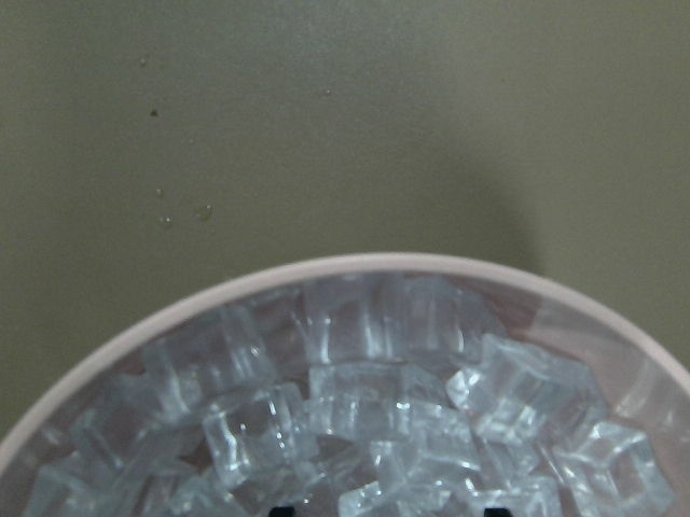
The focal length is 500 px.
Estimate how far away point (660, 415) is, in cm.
13.3
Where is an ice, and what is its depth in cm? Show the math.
Position in the image: (615, 478)
Endpoints: (574, 496), (653, 457)
Span in pixels = √((653 - 574)² + (496 - 457)²) = 88 px
True span ≈ 2.7 cm
Depth = focal length · true span / span in pixels = 500 · 2.7 / 88 = 15.3 cm
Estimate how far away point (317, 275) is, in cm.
11.3
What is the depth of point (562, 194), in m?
0.208
